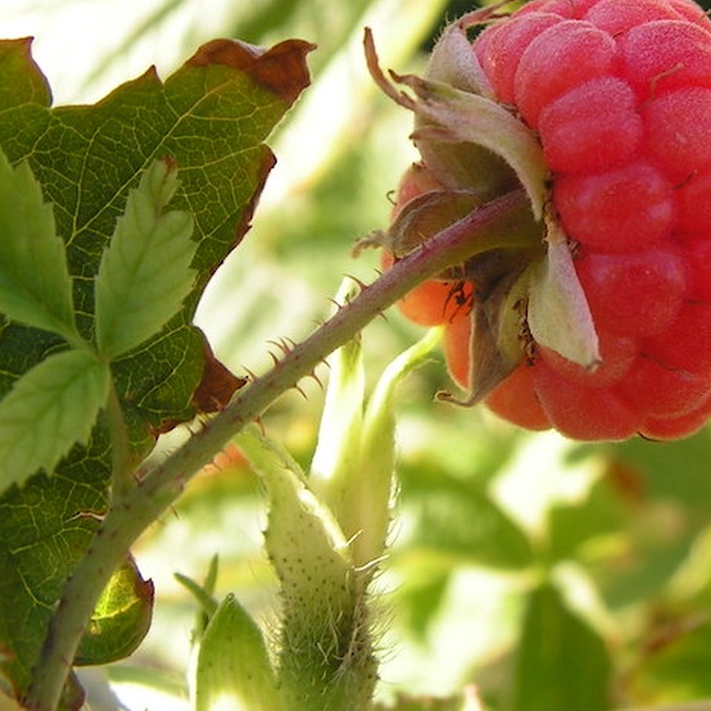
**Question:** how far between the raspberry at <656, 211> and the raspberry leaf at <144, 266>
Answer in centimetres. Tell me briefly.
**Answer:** Around 2.2cm, point to point.

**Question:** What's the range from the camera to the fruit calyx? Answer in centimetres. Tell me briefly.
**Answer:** 10.0cm from the camera.

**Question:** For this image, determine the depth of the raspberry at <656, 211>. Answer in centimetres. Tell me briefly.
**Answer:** 9.8cm from the camera.

